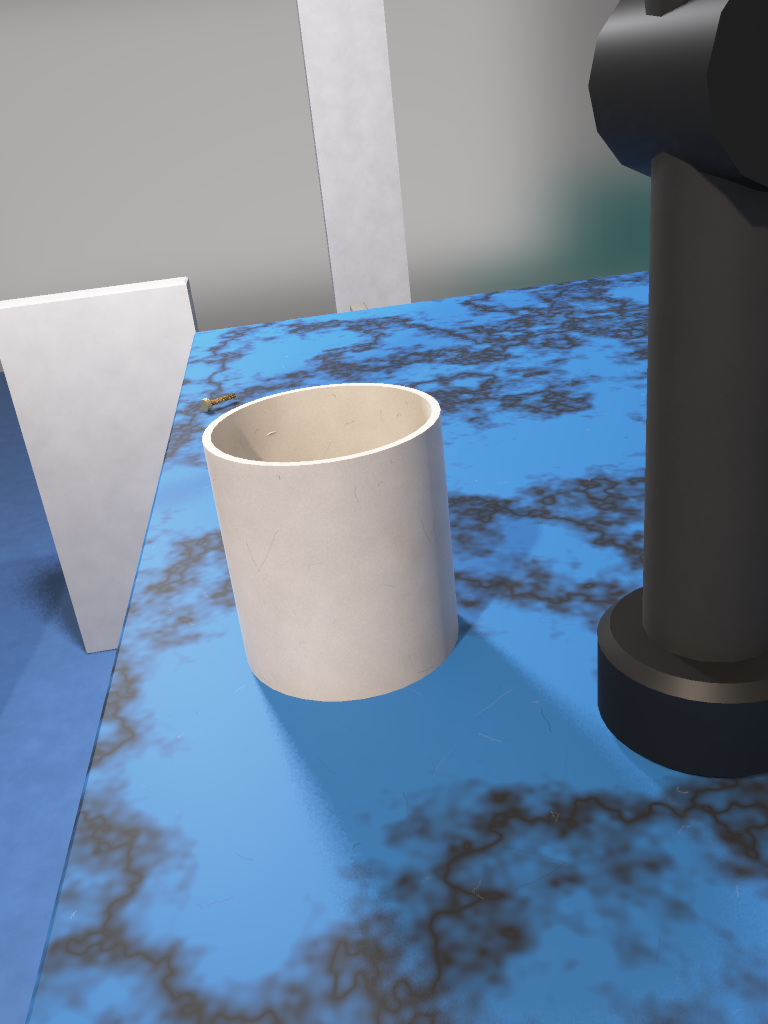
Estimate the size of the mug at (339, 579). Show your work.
Actual span: about 12.6 cm
Endpoints: (317, 386), (353, 699)
Span in the image = sqrt((353 - 317)^2 + (699 - 386)^2) = 315 px
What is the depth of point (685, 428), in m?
0.240
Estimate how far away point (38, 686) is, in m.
1.907
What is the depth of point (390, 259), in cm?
275.7
